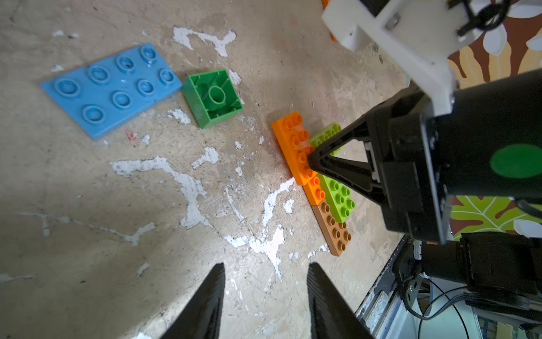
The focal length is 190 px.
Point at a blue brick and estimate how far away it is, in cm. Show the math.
Location: (104, 93)
Edges: (67, 113), (161, 57)
Span in the image = √((161 - 67)² + (113 - 57)²) = 109 px
Actual span ≈ 6.3 cm
Depth = focal length · actual span / span in the image = 190 · 6.3 / 109 = 11.0 cm
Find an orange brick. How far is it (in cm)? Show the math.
Location: (290, 133)
Edges: (285, 117), (310, 179)
Span in the image = √((310 - 285)² + (179 - 117)²) = 67 px
Actual span ≈ 6.2 cm
Depth = focal length · actual span / span in the image = 190 · 6.2 / 67 = 17.6 cm
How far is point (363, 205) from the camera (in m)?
0.286
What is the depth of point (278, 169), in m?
0.194
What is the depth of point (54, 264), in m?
0.095
